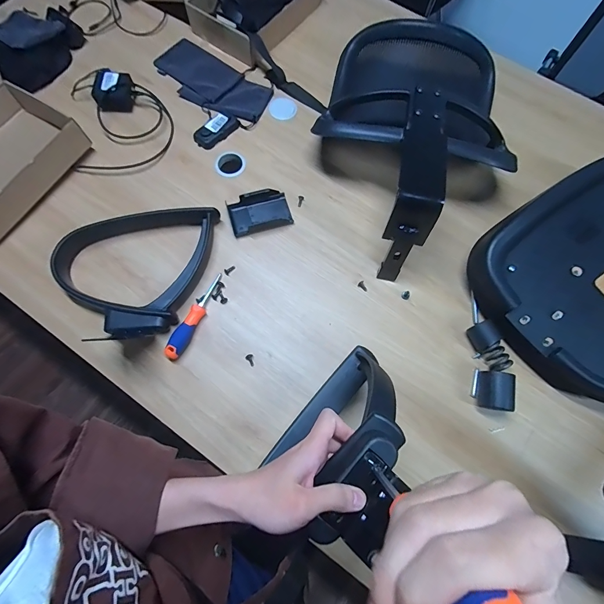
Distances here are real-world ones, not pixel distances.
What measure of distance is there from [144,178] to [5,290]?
374 mm

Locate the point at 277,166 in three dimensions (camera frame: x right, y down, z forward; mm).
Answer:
(-55, -311, 770)

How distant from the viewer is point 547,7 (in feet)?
5.443

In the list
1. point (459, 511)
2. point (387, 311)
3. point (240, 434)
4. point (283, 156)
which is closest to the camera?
point (459, 511)

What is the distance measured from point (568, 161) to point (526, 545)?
951 mm

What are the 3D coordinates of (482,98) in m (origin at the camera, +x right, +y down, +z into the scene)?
(0.447, -0.503, 0.830)

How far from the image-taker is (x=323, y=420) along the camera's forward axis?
1.096ft

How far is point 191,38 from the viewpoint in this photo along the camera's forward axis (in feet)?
2.972

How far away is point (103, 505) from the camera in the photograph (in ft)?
0.935

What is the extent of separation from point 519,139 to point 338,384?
0.764 metres

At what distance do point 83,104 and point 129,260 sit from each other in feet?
1.517

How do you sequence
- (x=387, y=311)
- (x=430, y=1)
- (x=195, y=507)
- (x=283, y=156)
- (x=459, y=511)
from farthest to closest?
(x=430, y=1)
(x=283, y=156)
(x=387, y=311)
(x=195, y=507)
(x=459, y=511)

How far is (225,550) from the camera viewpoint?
1.215 ft

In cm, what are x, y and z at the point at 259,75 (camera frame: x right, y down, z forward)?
(-10.7, -57.7, 85.4)

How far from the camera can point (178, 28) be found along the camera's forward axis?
3.005 ft

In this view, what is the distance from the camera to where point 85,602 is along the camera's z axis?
0.208 metres

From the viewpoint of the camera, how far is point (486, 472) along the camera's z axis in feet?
1.887

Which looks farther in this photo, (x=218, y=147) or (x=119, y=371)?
(x=218, y=147)

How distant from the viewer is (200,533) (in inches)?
14.48

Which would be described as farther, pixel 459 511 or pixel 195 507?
pixel 195 507

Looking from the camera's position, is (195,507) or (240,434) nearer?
(195,507)

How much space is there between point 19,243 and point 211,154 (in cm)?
45.0

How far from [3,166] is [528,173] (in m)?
1.243
